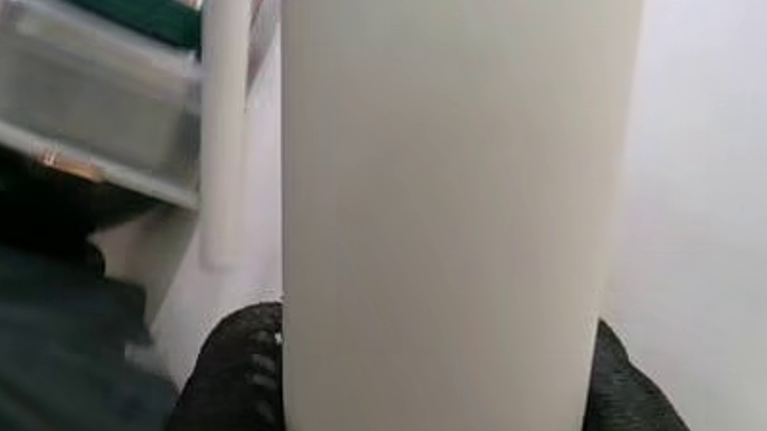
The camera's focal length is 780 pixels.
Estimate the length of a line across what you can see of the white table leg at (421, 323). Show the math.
Physical size ≈ 2.6 cm
Edge pixels: (285, 323), (596, 323)
Size in the image = 596 - 285 = 311 px
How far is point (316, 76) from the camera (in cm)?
6.0
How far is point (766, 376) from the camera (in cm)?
30.3
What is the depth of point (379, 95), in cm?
5.8
